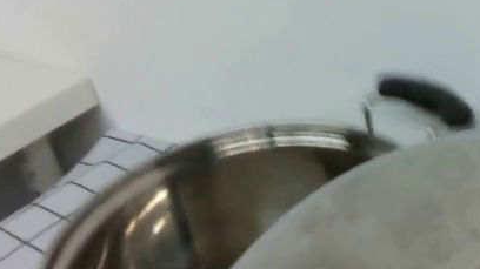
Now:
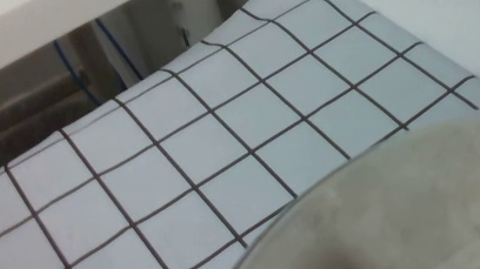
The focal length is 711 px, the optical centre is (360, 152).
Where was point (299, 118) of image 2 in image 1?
hidden
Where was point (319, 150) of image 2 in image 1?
hidden
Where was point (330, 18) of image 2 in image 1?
[145, 152]
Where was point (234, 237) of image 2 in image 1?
out of view
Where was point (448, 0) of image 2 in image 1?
[218, 119]
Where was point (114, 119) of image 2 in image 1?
out of view
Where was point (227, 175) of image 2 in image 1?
hidden
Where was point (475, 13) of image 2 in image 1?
[235, 122]
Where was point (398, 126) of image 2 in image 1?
hidden
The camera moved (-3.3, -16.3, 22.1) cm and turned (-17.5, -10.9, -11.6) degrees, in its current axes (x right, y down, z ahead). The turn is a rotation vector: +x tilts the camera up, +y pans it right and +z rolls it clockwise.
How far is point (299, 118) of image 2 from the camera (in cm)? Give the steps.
Match in image 1: hidden, so can't triangulate
Estimated depth ≈ 46.1 cm
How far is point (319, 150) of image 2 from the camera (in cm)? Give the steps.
Match in image 1: hidden, so can't triangulate
Estimated depth ≈ 44.0 cm
